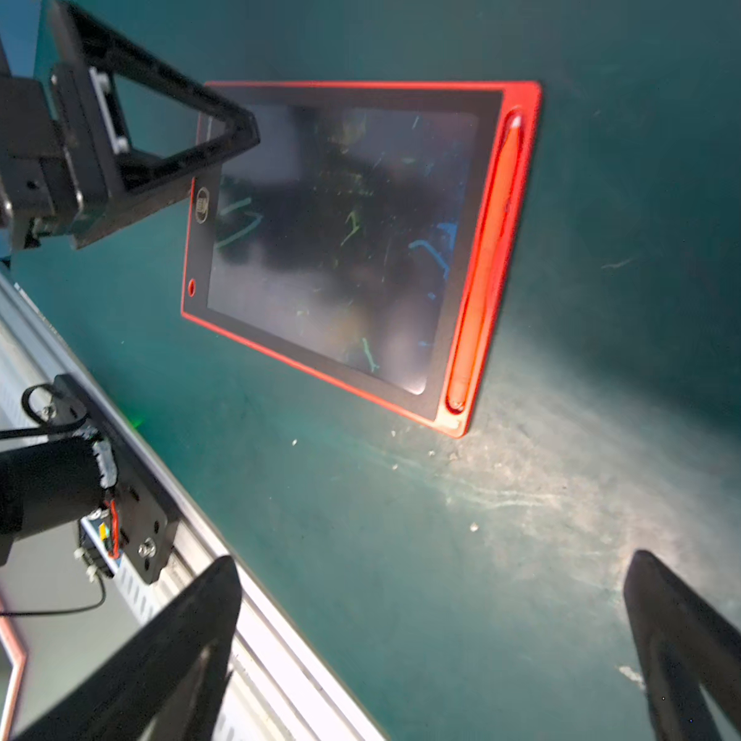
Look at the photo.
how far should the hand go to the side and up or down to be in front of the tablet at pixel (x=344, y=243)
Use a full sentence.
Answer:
Pointing the fingers straight at the tablet at pixel (x=344, y=243) calls for a shift of 5 cm left and 4 cm up.
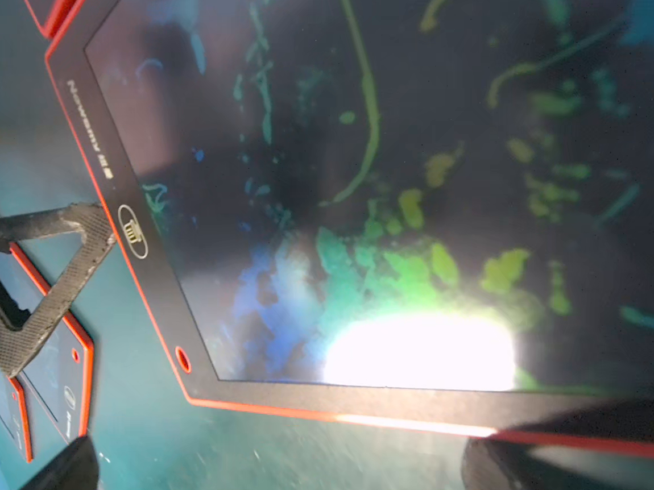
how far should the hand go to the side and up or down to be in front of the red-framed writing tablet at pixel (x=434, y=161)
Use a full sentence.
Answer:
Pointing the fingers straight at the red-framed writing tablet at pixel (x=434, y=161) calls for a shift of 3 cm right and 7 cm up.
